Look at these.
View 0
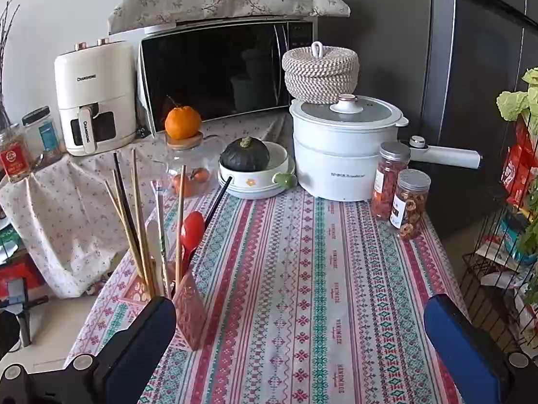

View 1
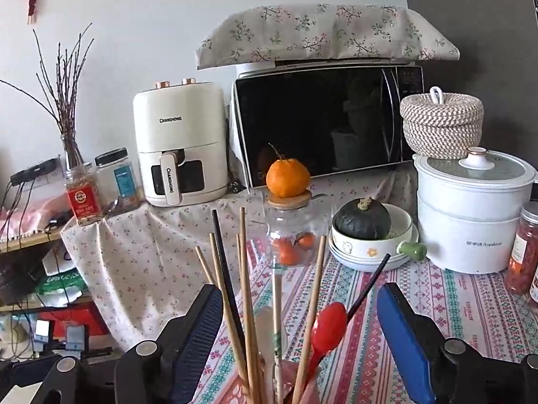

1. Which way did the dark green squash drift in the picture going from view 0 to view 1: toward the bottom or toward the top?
Toward the bottom
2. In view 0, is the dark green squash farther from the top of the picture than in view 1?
No
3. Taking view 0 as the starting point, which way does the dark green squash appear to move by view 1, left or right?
Right
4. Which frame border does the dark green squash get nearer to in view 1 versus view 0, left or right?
Right
